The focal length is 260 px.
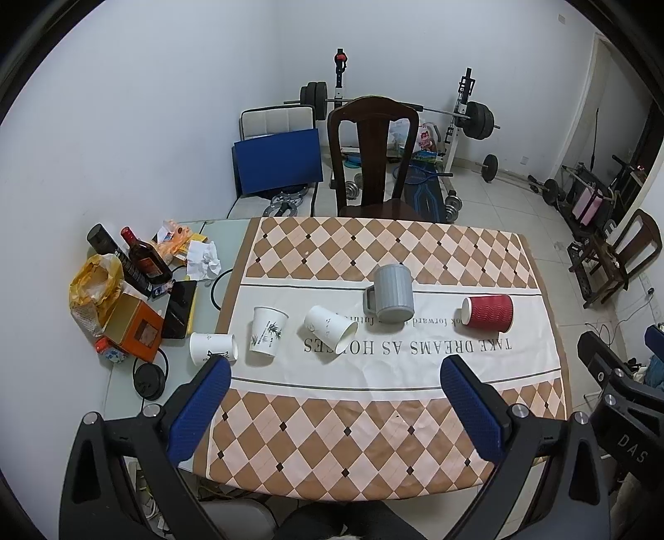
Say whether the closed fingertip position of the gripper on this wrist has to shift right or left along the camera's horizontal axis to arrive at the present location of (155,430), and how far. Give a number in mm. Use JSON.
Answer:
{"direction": "left", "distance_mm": 59}

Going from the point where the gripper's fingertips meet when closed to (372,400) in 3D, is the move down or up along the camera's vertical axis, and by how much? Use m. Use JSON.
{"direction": "down", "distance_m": 0.190}

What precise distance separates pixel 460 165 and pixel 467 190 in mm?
453

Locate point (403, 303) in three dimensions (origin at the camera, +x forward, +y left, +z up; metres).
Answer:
(0.469, -0.131, -0.042)

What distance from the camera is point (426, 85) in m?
1.59

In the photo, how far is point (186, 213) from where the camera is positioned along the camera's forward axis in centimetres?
80.2

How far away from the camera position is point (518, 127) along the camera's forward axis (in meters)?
1.69

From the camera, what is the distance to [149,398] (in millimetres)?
410

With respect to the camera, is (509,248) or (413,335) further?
(509,248)

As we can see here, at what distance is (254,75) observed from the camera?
1.10 m

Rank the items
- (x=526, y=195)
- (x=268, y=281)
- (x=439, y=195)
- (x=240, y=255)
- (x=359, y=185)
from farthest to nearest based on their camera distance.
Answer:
(x=526, y=195), (x=359, y=185), (x=439, y=195), (x=240, y=255), (x=268, y=281)

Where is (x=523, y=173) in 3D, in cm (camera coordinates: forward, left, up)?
(211.4, -216.9, 123.8)

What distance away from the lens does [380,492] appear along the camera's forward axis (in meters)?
0.34

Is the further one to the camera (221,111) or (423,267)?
(221,111)

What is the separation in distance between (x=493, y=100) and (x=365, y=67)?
1.21 m

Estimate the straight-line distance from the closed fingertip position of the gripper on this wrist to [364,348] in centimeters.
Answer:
38.8

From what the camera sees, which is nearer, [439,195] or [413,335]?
[413,335]

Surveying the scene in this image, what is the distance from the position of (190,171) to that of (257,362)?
0.74 m

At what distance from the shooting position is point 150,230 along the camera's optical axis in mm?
603

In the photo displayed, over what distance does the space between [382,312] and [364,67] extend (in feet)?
6.86

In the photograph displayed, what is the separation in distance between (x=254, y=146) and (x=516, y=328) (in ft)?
4.29

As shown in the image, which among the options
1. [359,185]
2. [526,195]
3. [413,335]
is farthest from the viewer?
[526,195]

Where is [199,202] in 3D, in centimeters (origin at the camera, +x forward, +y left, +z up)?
(88.0, 53.6, 31.4)

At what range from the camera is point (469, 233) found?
0.68 metres

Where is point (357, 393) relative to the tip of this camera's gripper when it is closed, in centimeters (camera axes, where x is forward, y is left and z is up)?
(32.0, -4.5, -17.7)

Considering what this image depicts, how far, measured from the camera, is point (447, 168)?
194.5cm

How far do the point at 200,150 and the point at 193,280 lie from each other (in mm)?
573
